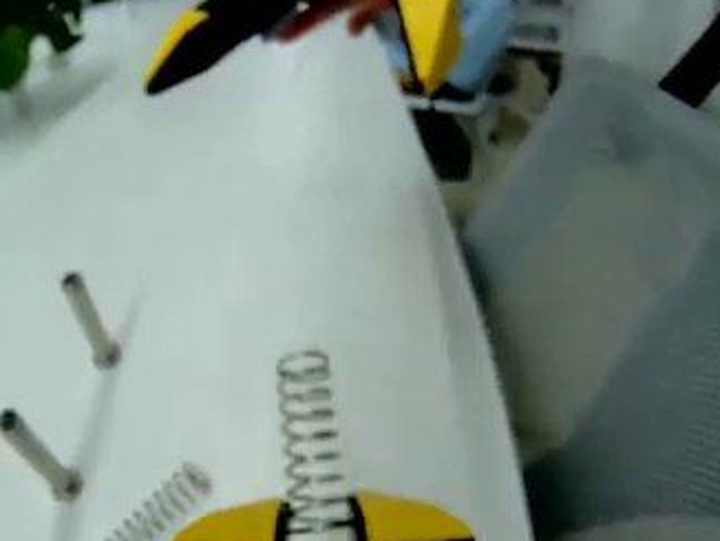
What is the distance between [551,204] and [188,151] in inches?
12.69

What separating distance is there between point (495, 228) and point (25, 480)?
1.045 ft

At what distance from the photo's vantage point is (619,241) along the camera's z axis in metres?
0.23

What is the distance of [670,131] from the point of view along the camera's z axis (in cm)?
20.7

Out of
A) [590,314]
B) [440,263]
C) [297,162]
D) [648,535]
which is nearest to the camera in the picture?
[648,535]

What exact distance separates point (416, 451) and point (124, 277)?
8.30 inches

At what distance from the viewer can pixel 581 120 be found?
10.10 inches

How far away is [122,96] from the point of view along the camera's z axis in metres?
0.55

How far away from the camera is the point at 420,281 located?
294 millimetres

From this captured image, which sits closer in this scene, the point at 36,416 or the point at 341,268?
the point at 36,416

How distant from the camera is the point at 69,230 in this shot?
1.037 feet

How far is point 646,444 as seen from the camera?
18.2cm

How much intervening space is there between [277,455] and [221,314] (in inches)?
3.80

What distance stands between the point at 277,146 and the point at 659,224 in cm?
33.0

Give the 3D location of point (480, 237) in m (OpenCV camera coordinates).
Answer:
(0.085, -0.023, 0.324)

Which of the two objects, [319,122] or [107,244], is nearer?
[107,244]

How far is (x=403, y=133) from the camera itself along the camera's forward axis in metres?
0.46

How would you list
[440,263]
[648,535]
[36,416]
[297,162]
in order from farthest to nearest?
[297,162]
[440,263]
[36,416]
[648,535]

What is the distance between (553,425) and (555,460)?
0.066ft

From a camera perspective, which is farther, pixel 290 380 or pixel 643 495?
pixel 290 380

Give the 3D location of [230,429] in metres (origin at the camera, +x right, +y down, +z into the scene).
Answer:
(-0.060, 0.075, 0.206)

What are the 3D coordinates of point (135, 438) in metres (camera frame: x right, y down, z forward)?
(-0.106, 0.081, 0.196)

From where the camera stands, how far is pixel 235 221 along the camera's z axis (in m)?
0.33
